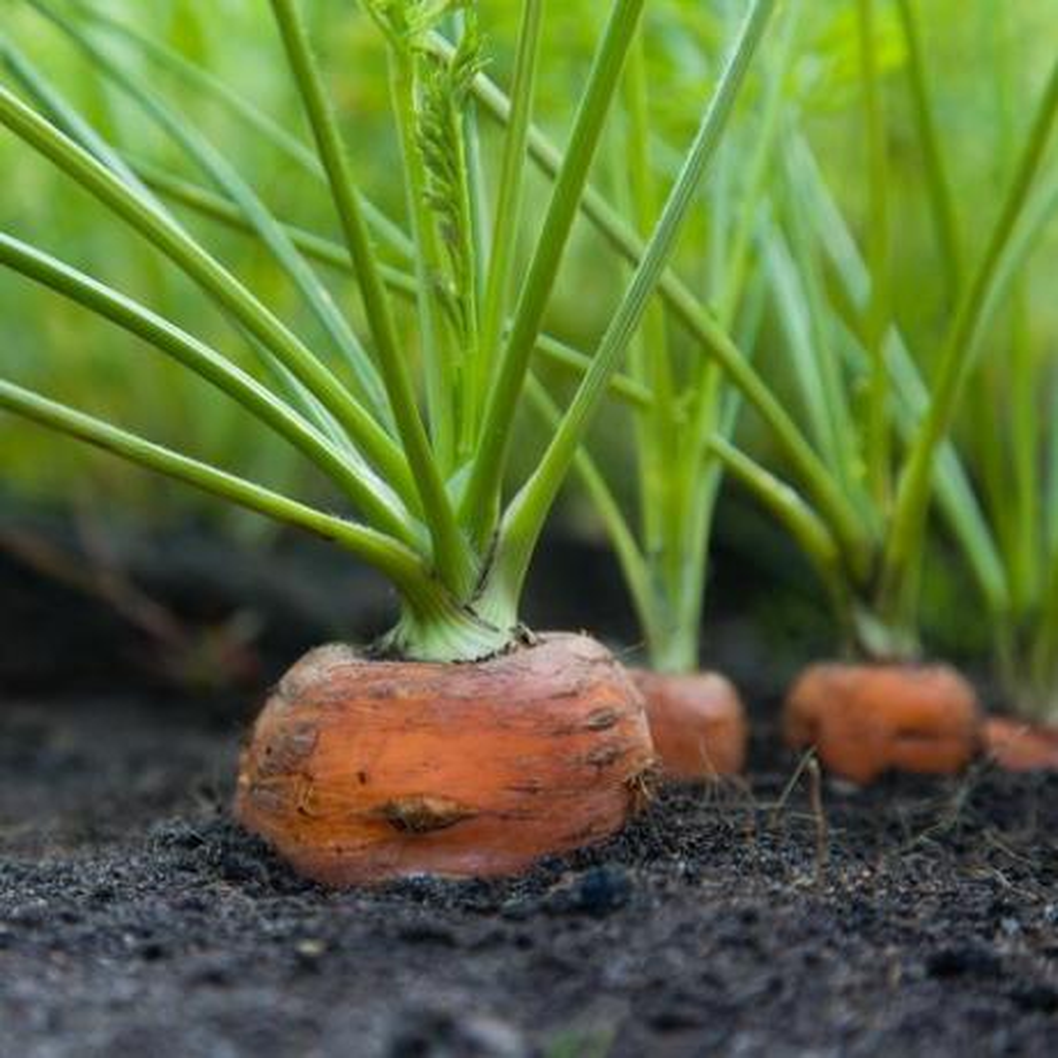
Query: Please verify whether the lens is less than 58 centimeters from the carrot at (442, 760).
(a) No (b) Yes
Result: b
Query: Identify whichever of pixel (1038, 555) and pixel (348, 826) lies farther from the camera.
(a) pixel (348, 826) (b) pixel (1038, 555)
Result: b
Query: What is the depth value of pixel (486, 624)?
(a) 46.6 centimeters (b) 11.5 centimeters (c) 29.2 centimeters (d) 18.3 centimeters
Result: c
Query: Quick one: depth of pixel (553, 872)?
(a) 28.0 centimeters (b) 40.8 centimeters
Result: a
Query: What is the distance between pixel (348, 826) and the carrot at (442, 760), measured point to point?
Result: 1.3 centimeters
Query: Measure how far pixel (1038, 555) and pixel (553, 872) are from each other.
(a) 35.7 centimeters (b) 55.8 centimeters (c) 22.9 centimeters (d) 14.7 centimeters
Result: d
